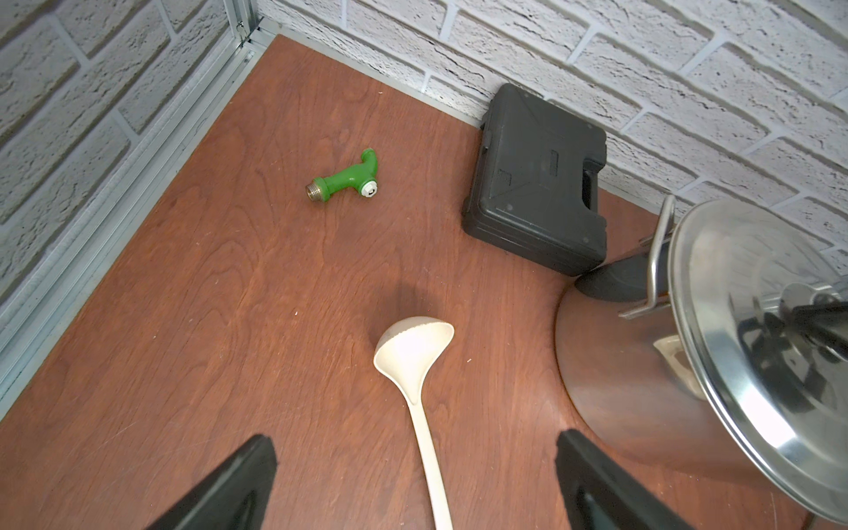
[request] What is the depth gap between the gripper fingertips and the handle at (416, 409), along the approach direction only, in mm?
[reply] 160
[request] What is the depth gap between the gripper fingertips and the pot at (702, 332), along the approach direction only, in mm?
[reply] 124
[request] On which side, left or right, of the fingers is the pot?
[reply] right
